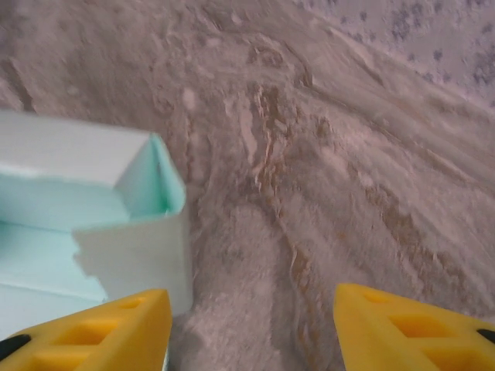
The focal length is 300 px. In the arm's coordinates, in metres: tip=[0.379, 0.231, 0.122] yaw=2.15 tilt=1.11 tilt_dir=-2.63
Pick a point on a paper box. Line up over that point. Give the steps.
Paper box: at (95, 227)
Spot straight below the gripper: (228, 356)
Offset right in the image ≈ -0.056 m
Offset up in the image ≈ 0.026 m
Image right, in the arm's axes = (cos(yaw), sin(yaw)) = (cos(2.15), sin(2.15)) = (-0.547, 0.837)
Image up, in the arm's axes = (-sin(yaw), cos(yaw)) = (-0.837, -0.547)
Move = offset right * image right + offset up * image up = -0.056 * (-0.547, 0.837) + 0.026 * (-0.837, -0.547) = (0.009, -0.061) m
Target = tip + move = (0.379, 0.231) + (0.009, -0.061) = (0.388, 0.170) m
Distance to move = sqrt(0.009^2 + (-0.061)^2) = 0.062 m
Lined up before the move (within 0.02 m)? 0.062 >= 0.02, so no
